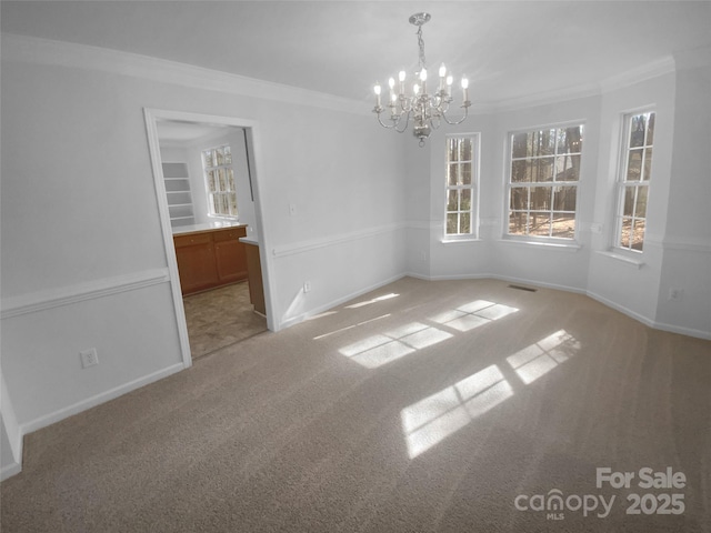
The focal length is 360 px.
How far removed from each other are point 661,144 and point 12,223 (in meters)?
5.14

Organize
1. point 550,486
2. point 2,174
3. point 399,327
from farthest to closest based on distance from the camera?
1. point 399,327
2. point 2,174
3. point 550,486

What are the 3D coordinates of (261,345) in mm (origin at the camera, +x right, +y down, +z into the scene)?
(-916, 775, 3479)

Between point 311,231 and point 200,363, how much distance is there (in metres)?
1.78

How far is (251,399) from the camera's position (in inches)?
103

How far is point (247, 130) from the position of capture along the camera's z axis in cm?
339

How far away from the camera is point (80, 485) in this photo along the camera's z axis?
1.93m

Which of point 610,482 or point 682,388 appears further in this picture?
point 682,388

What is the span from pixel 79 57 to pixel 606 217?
5.07 metres

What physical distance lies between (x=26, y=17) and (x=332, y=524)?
120 inches

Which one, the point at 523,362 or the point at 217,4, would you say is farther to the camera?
the point at 523,362

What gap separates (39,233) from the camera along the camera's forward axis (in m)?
2.30

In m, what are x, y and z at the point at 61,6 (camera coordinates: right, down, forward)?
(-1.52, -1.35, 1.85)

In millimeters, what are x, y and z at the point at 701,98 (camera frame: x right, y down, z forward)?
(2909, -1415, 2996)

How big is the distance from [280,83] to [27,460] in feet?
11.2

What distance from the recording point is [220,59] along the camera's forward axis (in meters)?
2.71

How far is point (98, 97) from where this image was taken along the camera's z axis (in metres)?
2.44

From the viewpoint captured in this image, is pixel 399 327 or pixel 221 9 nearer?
pixel 221 9

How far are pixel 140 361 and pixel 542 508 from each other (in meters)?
2.86

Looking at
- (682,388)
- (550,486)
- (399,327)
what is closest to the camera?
(550,486)

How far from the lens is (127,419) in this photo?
2457 millimetres

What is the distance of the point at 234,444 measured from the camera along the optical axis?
2.17 m

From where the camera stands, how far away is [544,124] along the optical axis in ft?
14.8
